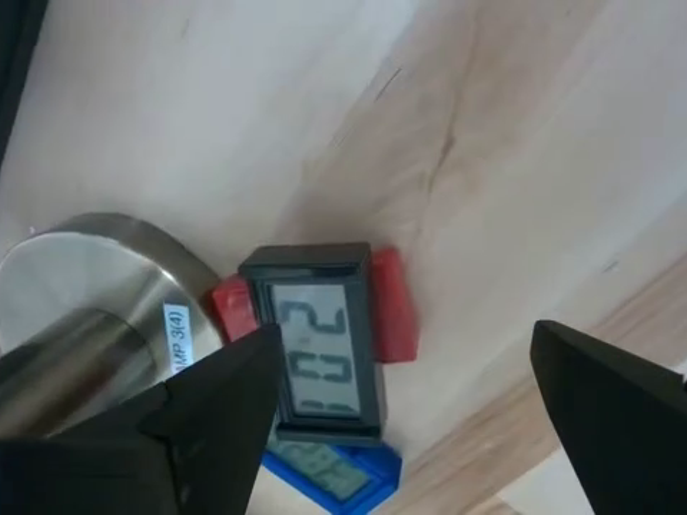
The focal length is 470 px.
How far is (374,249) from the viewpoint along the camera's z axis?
15.7 centimetres

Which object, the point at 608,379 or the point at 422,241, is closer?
the point at 608,379

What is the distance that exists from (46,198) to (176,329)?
72 mm

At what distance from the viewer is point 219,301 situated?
15.9 cm

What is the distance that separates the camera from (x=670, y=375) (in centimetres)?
7.2

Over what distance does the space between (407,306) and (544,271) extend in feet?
0.150

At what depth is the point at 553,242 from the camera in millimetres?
140

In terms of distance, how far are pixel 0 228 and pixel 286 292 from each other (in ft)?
0.453

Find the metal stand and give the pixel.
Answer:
(80, 292)

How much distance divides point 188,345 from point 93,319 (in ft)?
0.107

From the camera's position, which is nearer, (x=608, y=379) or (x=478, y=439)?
(x=608, y=379)

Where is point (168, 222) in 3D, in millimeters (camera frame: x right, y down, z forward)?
(-63, -13, 173)

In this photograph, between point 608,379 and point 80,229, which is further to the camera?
point 80,229

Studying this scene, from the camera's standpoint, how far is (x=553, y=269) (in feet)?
0.473

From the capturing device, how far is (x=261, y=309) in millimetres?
135

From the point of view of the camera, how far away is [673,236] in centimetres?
13.1

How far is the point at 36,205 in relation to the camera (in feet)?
0.604

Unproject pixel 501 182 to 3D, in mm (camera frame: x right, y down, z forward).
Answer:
(48, -23, 137)
